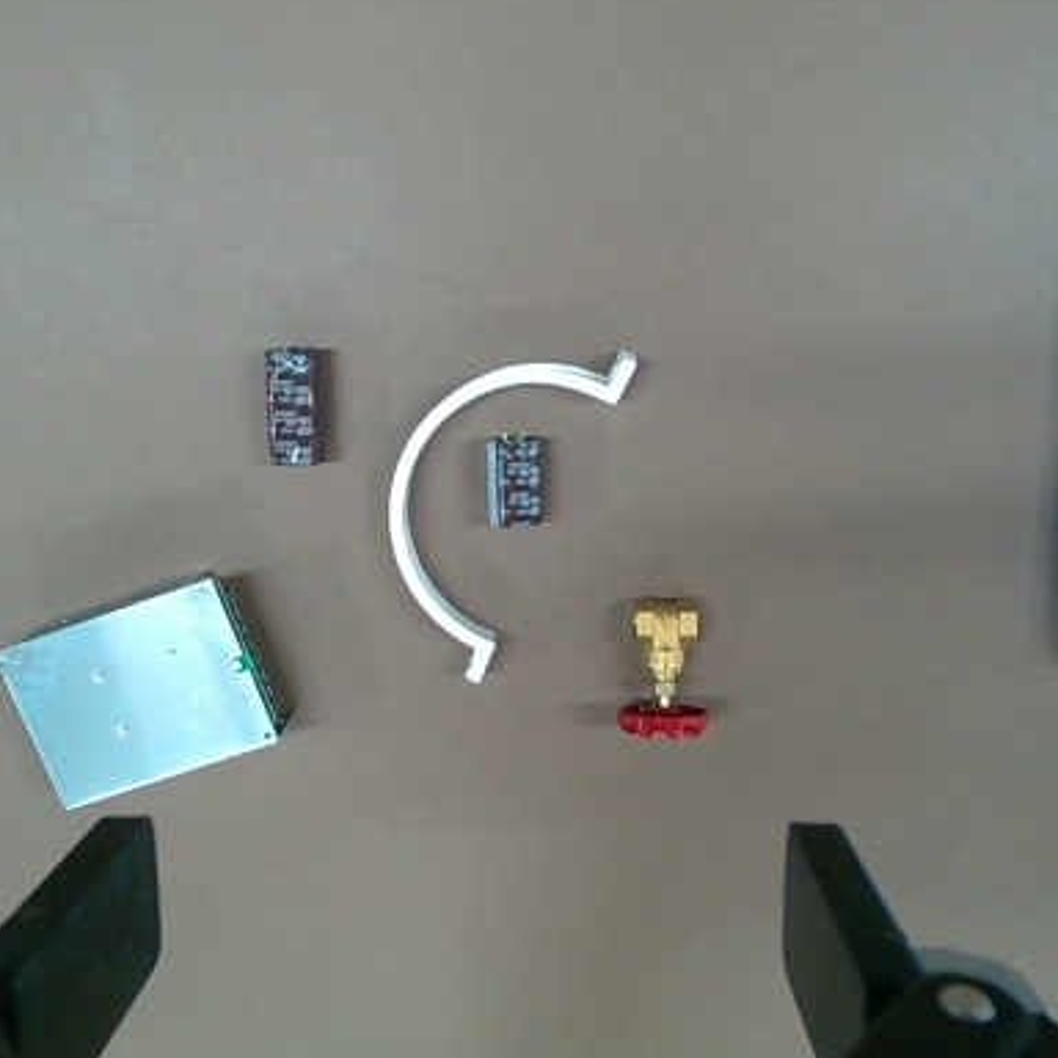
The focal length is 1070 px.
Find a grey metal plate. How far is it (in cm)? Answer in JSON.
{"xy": [139, 692], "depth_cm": 57.7}
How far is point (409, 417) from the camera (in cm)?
59.0
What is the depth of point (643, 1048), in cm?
65.7
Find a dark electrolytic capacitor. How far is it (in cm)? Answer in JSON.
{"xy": [513, 458], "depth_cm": 56.5}
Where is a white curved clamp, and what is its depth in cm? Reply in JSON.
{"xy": [579, 381], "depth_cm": 56.1}
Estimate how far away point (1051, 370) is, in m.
0.58
